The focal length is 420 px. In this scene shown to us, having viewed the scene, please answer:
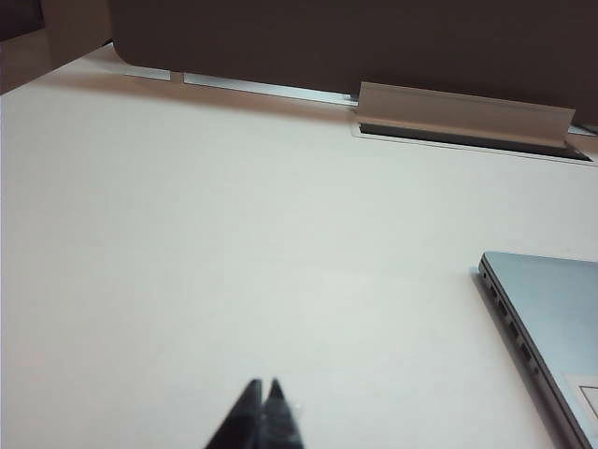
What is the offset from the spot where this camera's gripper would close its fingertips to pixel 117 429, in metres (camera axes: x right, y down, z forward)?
(-0.091, 0.070, 0.130)

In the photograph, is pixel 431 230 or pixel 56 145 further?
pixel 56 145

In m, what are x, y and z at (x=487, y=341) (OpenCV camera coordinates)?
(0.133, 0.085, 0.313)

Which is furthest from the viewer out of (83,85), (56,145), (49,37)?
(49,37)

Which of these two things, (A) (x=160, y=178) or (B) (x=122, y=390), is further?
(A) (x=160, y=178)

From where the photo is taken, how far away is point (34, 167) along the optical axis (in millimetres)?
452

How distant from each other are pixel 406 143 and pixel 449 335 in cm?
40.2

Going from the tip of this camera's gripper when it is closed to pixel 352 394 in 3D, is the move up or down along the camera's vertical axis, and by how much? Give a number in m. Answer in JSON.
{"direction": "down", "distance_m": 0.066}

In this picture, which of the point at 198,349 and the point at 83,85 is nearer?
the point at 198,349

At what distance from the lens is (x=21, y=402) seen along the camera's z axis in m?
0.231

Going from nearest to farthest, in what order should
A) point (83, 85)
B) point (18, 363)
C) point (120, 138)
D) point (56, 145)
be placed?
1. point (18, 363)
2. point (56, 145)
3. point (120, 138)
4. point (83, 85)

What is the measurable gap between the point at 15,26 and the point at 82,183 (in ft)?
3.342

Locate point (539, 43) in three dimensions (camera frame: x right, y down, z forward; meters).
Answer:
(0.376, -0.294, 0.688)

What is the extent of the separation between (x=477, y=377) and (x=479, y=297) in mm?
88

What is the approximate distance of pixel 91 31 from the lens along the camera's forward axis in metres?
1.118

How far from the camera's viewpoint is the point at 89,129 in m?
0.553

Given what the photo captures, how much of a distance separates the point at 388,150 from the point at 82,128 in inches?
16.38

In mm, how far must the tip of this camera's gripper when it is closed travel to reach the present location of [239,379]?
178

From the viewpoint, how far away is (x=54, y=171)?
0.451m

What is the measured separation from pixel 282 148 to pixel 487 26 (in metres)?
0.397

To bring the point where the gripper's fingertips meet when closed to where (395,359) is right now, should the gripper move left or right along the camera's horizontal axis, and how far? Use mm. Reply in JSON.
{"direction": "right", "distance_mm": 69}

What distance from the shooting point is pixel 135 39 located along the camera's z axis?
0.732m

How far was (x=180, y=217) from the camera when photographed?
40.5 centimetres

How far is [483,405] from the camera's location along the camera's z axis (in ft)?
0.872

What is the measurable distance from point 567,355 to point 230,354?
0.223 meters

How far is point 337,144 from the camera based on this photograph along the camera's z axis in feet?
2.022

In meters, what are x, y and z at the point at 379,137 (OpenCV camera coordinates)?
(0.114, -0.137, 0.663)
